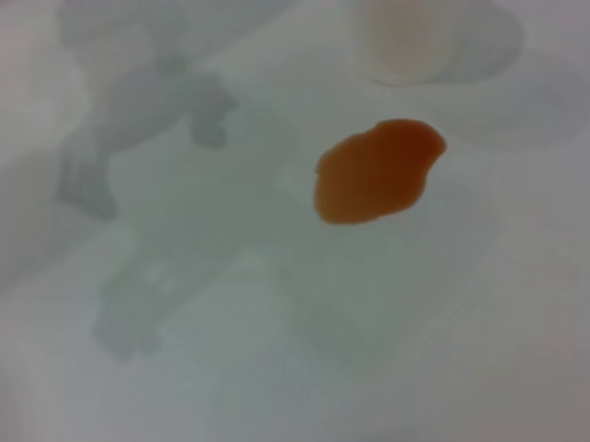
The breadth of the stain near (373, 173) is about 6.9 centimetres.
